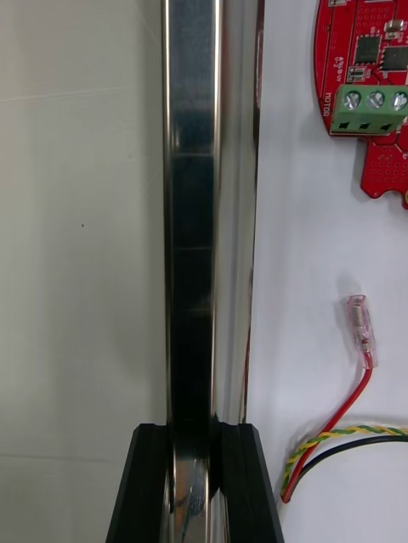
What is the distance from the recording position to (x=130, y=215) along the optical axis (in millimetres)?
101

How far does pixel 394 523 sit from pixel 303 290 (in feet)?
0.338

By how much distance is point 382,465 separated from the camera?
12.0cm

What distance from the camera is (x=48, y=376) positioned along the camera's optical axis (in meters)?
0.118

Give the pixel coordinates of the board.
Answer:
(376, 82)

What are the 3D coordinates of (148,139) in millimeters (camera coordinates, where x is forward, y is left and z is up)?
(95, 14, 37)

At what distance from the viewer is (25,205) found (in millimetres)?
102

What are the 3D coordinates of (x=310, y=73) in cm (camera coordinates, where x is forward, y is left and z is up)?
(8.9, -3.0, 5.3)

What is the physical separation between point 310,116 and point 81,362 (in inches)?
4.17

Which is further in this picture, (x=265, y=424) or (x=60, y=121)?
(x=265, y=424)

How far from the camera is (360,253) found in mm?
100

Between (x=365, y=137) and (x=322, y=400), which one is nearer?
(x=365, y=137)

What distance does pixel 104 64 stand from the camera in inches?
3.55

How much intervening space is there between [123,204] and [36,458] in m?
0.106

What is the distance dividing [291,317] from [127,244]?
0.057m

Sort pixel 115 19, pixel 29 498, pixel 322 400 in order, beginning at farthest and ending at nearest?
1. pixel 29 498
2. pixel 322 400
3. pixel 115 19

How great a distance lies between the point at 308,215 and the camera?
3.86 inches

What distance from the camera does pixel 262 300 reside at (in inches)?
4.21
